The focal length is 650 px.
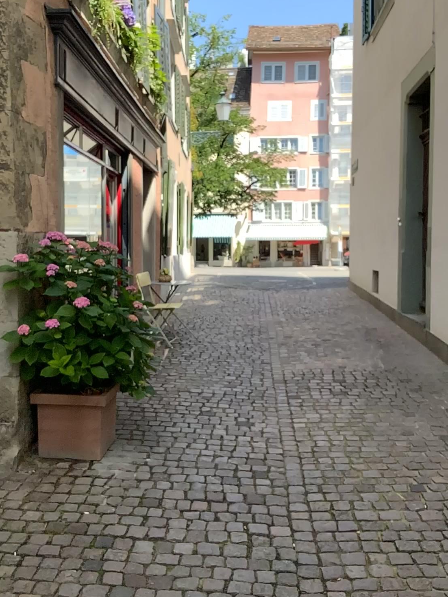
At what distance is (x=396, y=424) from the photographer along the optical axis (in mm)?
4504

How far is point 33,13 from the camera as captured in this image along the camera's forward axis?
12.5ft

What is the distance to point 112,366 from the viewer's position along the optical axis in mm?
3956

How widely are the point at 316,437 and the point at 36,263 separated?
2.09 metres

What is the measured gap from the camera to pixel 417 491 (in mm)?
3481

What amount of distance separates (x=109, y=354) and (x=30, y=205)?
1.00 m

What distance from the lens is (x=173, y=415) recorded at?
470 cm

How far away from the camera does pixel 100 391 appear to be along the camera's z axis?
3904 mm

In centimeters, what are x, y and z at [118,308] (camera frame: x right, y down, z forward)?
(-64, 6, 396)

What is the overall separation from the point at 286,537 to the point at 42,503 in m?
1.20

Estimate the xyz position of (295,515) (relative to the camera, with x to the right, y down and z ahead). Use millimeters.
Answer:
(345, 1053, 3231)

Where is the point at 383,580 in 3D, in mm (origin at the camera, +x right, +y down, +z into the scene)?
(635, 1120, 2677)

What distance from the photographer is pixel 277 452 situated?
4.06m

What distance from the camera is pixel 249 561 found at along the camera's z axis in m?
2.81

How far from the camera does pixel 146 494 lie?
3.41 meters
